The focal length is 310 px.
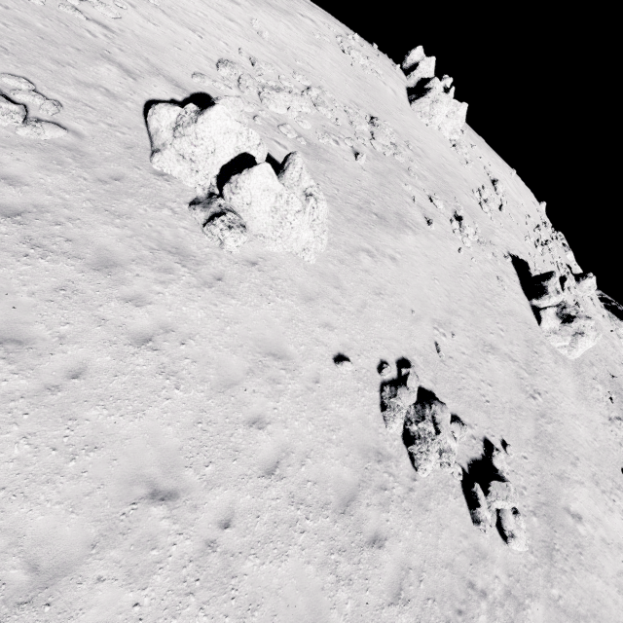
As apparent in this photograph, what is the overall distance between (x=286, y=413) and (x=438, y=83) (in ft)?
118

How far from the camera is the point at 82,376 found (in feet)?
20.1

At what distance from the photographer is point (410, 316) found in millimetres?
13852

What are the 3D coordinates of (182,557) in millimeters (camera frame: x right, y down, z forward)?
(-2305, 4392, 5566)

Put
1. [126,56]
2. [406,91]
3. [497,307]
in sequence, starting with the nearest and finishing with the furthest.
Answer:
[126,56] → [497,307] → [406,91]

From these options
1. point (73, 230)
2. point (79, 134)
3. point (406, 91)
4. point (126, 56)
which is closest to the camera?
point (73, 230)

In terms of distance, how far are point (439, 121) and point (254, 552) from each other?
114 feet

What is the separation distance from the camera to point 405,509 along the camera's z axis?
28.4ft

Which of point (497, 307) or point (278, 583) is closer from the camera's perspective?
point (278, 583)

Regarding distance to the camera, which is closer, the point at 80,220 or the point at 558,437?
the point at 80,220

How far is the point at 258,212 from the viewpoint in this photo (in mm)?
10281

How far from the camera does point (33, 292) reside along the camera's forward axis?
648 cm

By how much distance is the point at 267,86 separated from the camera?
17.2m

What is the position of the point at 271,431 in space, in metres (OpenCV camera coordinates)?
(-1.00, 2.97, 7.70)

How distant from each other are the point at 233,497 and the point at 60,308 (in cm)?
540

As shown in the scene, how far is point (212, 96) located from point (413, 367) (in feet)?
47.9

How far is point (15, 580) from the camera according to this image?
4.43 meters

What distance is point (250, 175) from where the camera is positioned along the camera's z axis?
31.1 feet

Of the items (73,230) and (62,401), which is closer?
(62,401)

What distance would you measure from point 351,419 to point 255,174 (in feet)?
25.9

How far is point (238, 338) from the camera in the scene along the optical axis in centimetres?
852

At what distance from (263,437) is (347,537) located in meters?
3.06

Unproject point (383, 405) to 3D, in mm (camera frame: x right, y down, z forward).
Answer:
(2347, 3082, 10219)
